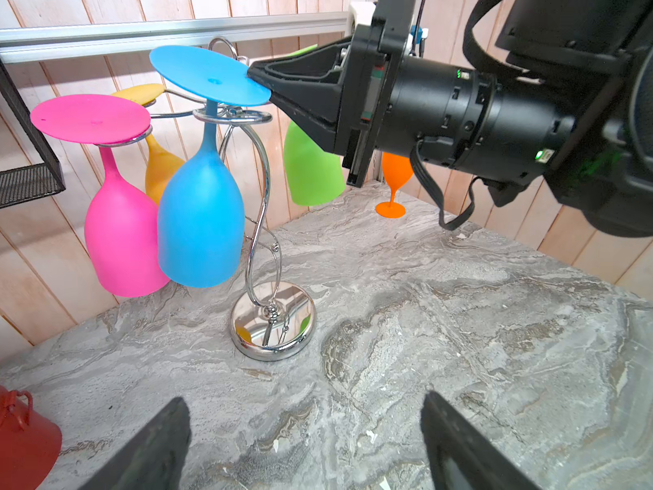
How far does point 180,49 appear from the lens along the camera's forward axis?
0.185 m

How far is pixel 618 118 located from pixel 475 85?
6.9cm

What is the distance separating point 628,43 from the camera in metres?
0.145

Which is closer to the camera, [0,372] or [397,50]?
[397,50]

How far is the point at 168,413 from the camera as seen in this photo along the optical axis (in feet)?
0.257

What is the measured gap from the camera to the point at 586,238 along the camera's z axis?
0.615 metres

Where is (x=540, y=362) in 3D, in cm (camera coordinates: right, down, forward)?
(31.1, 16.1, 42.3)

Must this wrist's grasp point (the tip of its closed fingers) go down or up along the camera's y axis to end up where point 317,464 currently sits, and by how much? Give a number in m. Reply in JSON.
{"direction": "down", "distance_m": 0.186}

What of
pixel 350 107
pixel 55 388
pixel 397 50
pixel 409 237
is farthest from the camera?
pixel 409 237

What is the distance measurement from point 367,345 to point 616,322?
1.342 feet

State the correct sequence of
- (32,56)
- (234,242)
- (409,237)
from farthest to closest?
1. (409,237)
2. (32,56)
3. (234,242)

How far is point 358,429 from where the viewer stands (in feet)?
1.127

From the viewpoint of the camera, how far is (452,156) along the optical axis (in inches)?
7.47

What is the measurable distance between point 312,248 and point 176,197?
416 millimetres

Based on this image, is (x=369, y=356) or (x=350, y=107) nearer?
(x=350, y=107)

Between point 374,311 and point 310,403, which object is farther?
point 374,311

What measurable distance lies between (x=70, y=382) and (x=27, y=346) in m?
0.150

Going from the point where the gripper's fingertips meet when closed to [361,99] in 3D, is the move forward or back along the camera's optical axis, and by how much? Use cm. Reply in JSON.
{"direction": "forward", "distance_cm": 7.6}

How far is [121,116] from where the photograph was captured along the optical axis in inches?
8.14

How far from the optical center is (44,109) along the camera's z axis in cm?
18.9

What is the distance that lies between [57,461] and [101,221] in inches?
11.78

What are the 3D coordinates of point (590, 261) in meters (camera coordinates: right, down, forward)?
(0.550, 0.034, 0.622)

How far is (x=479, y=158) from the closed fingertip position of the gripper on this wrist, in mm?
174

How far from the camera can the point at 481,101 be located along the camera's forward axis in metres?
0.174

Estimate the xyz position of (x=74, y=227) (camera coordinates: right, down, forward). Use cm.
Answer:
(-41.4, -2.8, 41.9)

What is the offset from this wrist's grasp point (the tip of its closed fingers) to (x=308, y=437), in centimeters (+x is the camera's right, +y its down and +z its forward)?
(-1.4, 17.0, 24.2)

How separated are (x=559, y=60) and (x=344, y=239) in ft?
1.645
